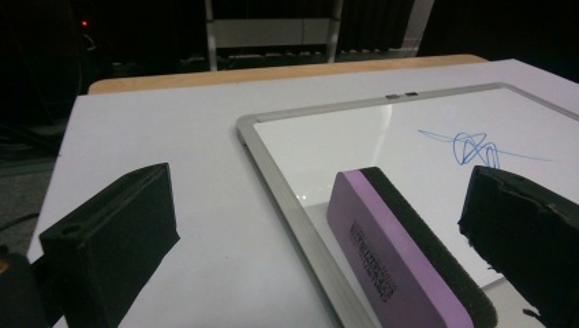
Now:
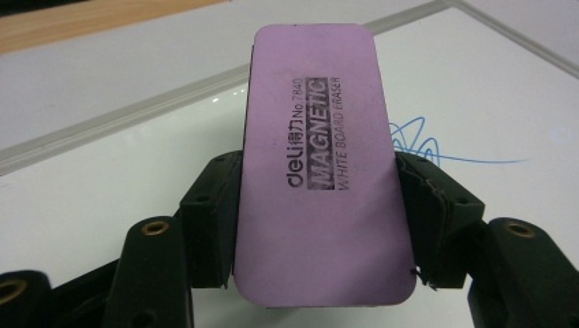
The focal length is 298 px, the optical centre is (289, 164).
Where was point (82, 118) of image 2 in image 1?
[285, 110]
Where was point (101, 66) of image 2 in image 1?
[288, 92]
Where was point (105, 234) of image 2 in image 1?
[312, 150]
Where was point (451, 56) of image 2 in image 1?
[502, 110]
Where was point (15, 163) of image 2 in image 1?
[262, 119]
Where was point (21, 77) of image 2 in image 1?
[249, 91]
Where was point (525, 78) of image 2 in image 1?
[558, 125]
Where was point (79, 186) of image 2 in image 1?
[295, 132]
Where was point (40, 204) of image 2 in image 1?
[278, 135]
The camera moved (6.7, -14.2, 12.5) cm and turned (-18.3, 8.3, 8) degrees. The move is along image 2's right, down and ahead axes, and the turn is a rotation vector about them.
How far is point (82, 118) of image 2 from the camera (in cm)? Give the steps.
In image 1: (285, 110)
Lens distortion: small
With the camera's turn undone = (285, 110) rotated by (18.3, -8.3, -8) degrees = (222, 5)
Parallax in x = 222 - 82 = 140 px
Pixels from centre = 222 - 289 = -67 px
Depth = (focal length * move right - pixels from centre * move ahead) / parallax = (298 * 6.7 - (-67) * 12.5) / 140 = (1996.6 - (-837.5)) / 140 = 2834.1 / 140 = 20.2 cm
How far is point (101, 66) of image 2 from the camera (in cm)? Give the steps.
In image 1: (288, 92)
Lens distortion: small
With the camera's turn undone = (288, 92) rotated by (18.3, -8.3, -8) degrees = (222, -19)
Parallax in x = 222 - 101 = 121 px
Pixels from centre = 222 - 289 = -67 px
Depth = (focal length * move right - pixels from centre * move ahead) / parallax = (298 * 6.7 - (-67) * 12.5) / 121 = (1996.6 - (-837.5)) / 121 = 2834.1 / 121 = 23.4 cm
